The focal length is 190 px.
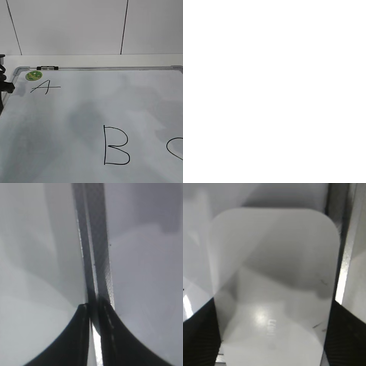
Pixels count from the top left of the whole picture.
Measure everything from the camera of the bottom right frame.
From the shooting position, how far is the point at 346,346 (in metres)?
0.081

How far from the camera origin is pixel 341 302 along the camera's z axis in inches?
5.69

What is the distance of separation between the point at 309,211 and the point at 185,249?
0.083m

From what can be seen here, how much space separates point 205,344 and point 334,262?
70 mm

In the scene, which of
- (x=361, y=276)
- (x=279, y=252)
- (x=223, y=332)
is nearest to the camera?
(x=279, y=252)

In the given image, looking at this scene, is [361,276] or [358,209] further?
[361,276]

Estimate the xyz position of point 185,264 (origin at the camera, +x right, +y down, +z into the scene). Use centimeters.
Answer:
(-6.0, -0.7, 12.6)

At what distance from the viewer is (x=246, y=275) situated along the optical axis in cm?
9.1

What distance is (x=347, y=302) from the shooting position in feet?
0.478

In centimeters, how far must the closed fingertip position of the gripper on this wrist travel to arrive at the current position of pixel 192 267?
6.0

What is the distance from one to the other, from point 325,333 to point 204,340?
63mm

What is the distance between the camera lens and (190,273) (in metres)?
0.129

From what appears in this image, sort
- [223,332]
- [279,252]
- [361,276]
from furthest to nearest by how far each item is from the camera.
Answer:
[361,276]
[223,332]
[279,252]

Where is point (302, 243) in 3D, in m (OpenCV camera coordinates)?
(0.013, -0.014, 0.084)

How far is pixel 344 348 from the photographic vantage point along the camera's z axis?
0.083 meters

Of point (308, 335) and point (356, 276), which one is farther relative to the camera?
point (356, 276)

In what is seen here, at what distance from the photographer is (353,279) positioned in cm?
13.4

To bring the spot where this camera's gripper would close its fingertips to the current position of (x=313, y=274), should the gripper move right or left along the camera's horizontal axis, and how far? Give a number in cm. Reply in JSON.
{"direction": "right", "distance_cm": 2.0}

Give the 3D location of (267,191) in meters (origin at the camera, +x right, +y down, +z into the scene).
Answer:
(-0.004, -0.045, 0.100)

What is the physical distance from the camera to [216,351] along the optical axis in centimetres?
10.3

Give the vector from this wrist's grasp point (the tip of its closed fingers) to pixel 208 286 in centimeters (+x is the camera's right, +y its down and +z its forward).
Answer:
(-4.5, -1.2, 1.2)

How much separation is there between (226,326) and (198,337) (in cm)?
2.5

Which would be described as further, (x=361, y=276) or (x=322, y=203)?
(x=361, y=276)

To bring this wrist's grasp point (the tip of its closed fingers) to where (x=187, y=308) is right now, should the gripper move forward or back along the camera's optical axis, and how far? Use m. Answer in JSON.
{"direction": "forward", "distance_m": 0.024}

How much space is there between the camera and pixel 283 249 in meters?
0.085

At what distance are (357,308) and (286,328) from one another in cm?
7.4
